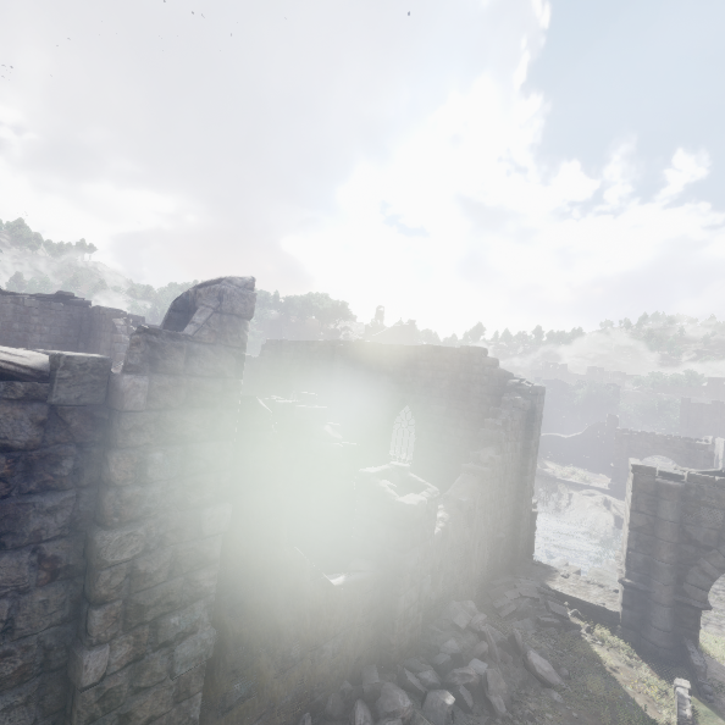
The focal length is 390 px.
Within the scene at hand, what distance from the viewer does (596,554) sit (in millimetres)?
27825

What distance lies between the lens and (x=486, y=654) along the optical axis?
888 cm

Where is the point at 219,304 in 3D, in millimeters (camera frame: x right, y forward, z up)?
(-1603, 4380, 640)

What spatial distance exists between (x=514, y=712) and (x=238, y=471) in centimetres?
800

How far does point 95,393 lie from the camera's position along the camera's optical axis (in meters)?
3.67

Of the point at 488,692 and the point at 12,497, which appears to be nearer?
the point at 12,497

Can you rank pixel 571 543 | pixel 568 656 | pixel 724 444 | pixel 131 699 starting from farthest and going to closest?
1. pixel 724 444
2. pixel 571 543
3. pixel 568 656
4. pixel 131 699

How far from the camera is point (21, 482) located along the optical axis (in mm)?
3318

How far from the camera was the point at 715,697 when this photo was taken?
959 cm

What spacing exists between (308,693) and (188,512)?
438 centimetres

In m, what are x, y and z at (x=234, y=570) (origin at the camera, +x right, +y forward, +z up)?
(-1.65, 5.03, -2.70)

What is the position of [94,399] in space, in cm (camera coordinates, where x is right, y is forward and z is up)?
(-251, 367, -36)

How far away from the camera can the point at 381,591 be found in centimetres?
786

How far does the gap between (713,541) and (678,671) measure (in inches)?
149

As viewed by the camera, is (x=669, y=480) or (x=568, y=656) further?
(x=669, y=480)

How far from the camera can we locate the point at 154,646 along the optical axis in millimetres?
3988

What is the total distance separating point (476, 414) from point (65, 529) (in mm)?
15883

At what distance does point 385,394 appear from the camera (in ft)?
66.9

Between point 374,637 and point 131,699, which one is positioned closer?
point 131,699

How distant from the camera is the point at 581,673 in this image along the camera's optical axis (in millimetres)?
9878

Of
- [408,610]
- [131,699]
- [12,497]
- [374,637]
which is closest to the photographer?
[12,497]

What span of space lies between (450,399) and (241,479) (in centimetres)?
1426

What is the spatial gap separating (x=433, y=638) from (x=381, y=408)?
1191cm
